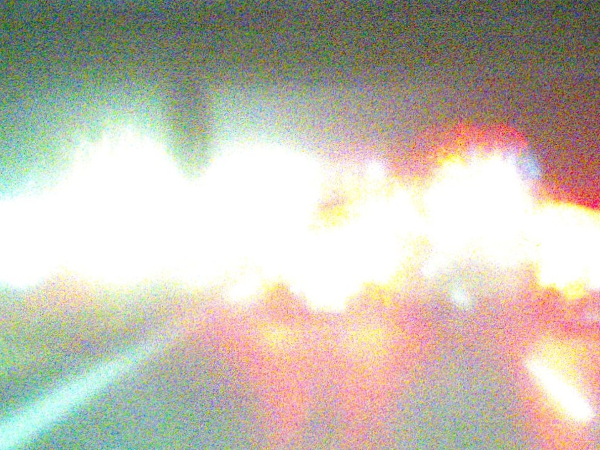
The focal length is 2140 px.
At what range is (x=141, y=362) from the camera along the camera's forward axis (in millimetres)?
20488

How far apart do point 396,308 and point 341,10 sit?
7.59 metres

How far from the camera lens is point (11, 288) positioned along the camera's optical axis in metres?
20.1

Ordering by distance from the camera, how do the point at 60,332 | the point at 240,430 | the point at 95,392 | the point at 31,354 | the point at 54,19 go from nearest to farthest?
the point at 240,430
the point at 95,392
the point at 31,354
the point at 60,332
the point at 54,19

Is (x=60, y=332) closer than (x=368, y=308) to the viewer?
Yes

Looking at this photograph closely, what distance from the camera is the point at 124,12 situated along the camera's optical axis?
53584 mm

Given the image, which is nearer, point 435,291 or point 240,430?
point 240,430

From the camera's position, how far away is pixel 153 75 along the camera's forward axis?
55903mm

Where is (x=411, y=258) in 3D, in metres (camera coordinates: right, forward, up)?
(1.45, 27.76, -0.43)

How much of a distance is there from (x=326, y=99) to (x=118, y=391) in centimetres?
431

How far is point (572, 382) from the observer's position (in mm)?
18242

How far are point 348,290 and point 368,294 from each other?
263 millimetres

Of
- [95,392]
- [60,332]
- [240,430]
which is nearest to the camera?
[240,430]

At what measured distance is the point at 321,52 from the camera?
21.2m

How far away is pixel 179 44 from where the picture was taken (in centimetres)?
5602

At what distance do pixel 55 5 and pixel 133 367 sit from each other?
3452cm

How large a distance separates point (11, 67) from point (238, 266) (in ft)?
96.4

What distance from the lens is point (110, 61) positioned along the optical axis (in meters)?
56.0

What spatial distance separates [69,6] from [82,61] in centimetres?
268

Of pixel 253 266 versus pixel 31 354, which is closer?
pixel 31 354

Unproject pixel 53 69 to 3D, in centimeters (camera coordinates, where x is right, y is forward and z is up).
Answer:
(-640, 5599, 401)

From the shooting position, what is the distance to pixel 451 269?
91.0 feet

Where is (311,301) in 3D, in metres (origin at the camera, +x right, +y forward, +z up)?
(0.15, 27.75, -0.99)
